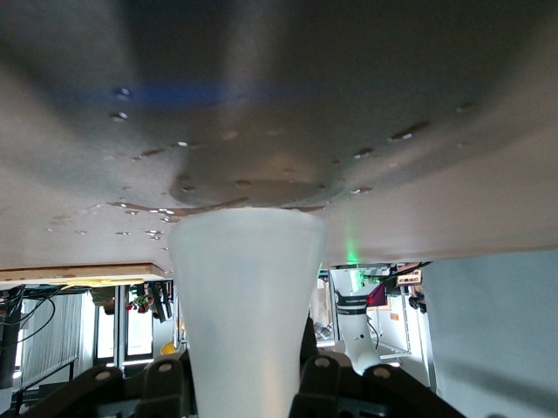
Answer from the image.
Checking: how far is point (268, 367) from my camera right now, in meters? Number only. 0.111
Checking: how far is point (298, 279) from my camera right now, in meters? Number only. 0.119
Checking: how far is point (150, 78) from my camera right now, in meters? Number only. 0.059
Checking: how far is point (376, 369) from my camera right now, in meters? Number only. 0.110
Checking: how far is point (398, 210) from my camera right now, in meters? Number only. 0.186
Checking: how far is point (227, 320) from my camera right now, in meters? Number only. 0.113
